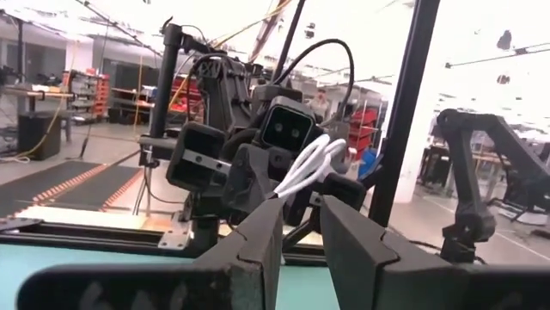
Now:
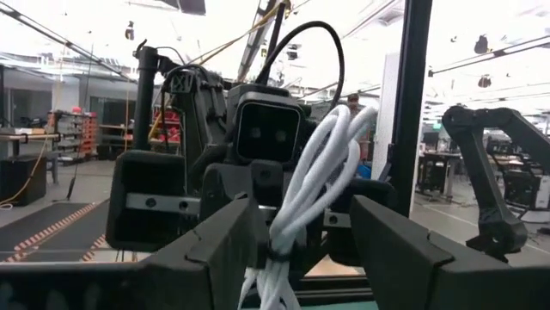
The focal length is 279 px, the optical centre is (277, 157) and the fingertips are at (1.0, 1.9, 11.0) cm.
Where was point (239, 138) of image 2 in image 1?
[266, 128]
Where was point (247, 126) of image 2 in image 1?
[273, 121]
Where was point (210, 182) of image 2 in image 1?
[241, 156]
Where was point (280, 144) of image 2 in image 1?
[294, 138]
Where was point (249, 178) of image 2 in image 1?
[267, 159]
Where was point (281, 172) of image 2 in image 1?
[289, 159]
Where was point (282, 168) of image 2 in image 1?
[291, 156]
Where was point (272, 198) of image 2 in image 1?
[279, 175]
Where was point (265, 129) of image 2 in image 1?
[285, 126]
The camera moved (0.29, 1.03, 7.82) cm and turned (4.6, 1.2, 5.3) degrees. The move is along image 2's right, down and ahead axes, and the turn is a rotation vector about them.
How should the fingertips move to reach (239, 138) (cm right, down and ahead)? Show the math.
Same point in image 1: (266, 128)
Lens distortion: small, but the point shifts too little to triangulate reliably
Estimated depth: about 19.6 cm
Right of the camera = (x - centre x) * depth / focal length = (239 - 277) * 19.6 / 279 = -2.7 cm
Down from the camera = (y - centre y) * depth / focal length = (138 - 157) * 19.6 / 279 = -1.3 cm
From the fingertips = (right, down, depth) - fingertips = (-2.7, -1.3, 19.6) - (1.0, 1.9, 11.0) = (-3.7, -3.2, 8.6) cm
Would the fingertips close on that exact spot? no
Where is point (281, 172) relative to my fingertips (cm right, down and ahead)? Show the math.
Same point in image 1: (289, 159)
Lens distortion: small
With the camera's turn undone = (289, 159) rotated by (-4.6, -1.2, -5.3) degrees = (284, 181)
Parallax in y = 181 - 172 = 9 px, too small to triangulate
Estimated depth: about 19.4 cm
Right of the camera = (x - centre x) * depth / focal length = (281 - 277) * 19.4 / 279 = 0.3 cm
Down from the camera = (y - centre y) * depth / focal length = (172 - 157) * 19.4 / 279 = 1.0 cm
From the fingertips = (right, down, depth) - fingertips = (0.3, 1.0, 19.4) - (1.0, 1.9, 11.0) = (-0.7, -0.9, 8.4) cm
Would the fingertips close on that exact spot? no
